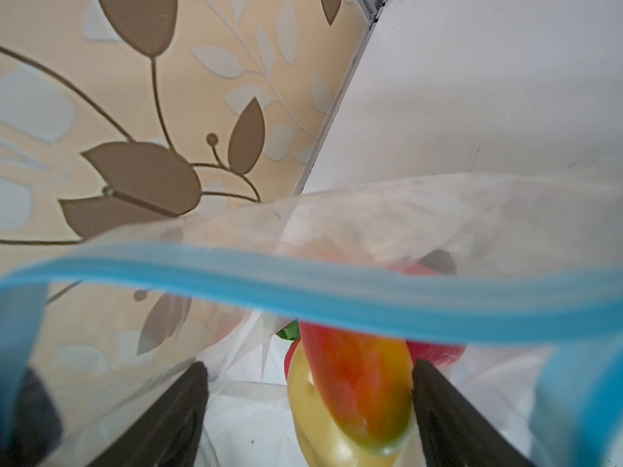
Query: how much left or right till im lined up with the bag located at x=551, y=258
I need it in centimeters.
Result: right: 19.0
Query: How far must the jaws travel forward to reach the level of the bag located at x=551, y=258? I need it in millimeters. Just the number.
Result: 109
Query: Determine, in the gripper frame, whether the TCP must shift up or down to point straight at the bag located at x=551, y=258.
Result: down
